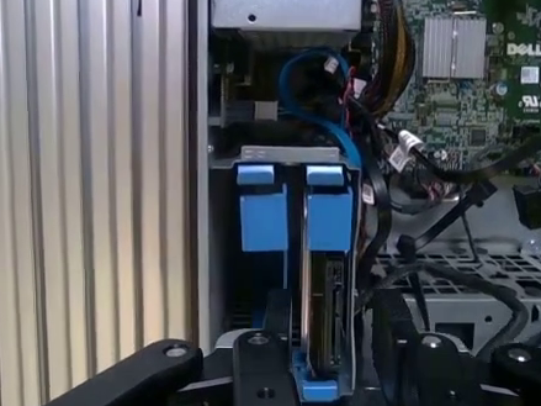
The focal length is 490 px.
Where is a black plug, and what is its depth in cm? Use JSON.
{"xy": [532, 206], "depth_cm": 17.1}
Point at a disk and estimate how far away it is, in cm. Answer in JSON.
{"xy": [329, 312], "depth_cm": 23.2}
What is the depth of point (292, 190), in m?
0.229
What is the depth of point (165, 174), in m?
0.373
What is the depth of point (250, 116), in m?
0.234
